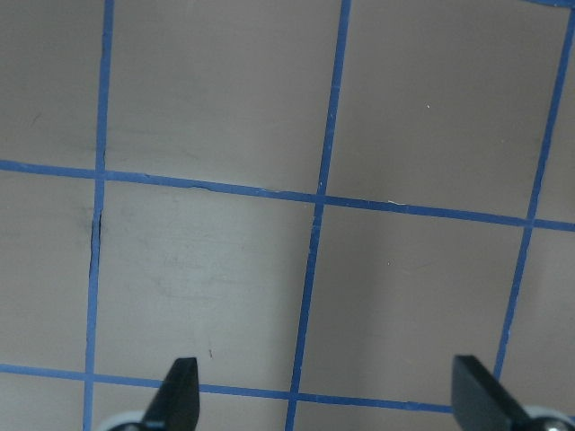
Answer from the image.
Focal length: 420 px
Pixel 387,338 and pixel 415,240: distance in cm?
12.2 centimetres
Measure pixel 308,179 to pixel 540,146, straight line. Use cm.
25.9 centimetres
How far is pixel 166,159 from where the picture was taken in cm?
45.0 centimetres
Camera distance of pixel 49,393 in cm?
48.7 centimetres
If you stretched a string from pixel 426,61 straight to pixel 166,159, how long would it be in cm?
29.7 centimetres
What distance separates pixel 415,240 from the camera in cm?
47.1 centimetres
